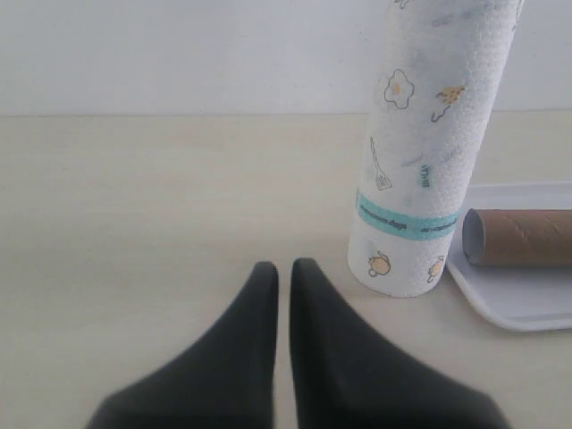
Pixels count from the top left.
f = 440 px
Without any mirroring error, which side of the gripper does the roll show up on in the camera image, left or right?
Right.

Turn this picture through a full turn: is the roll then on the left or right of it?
Right.

